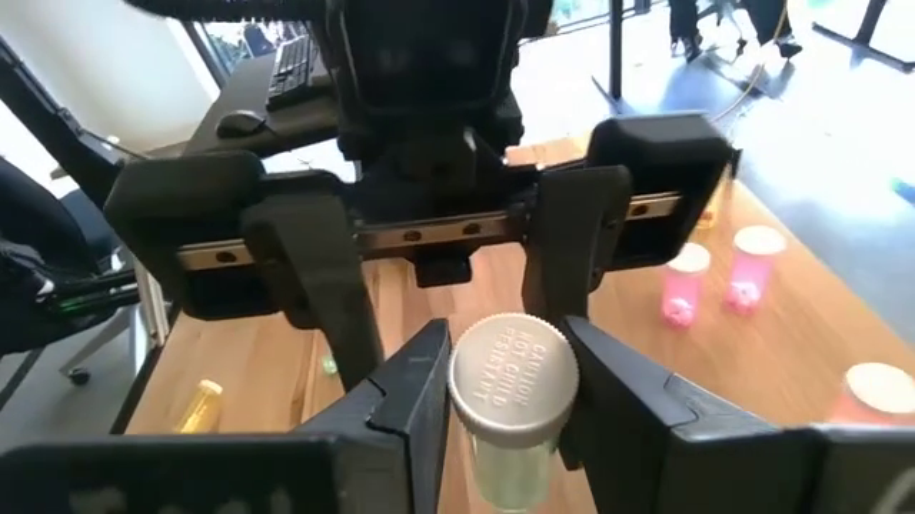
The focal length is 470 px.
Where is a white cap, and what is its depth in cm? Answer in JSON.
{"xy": [512, 369], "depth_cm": 9.0}
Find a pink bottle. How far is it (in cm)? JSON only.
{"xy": [684, 270], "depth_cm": 29.5}
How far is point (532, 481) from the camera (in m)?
0.104
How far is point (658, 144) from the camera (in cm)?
14.5
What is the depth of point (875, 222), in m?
1.607
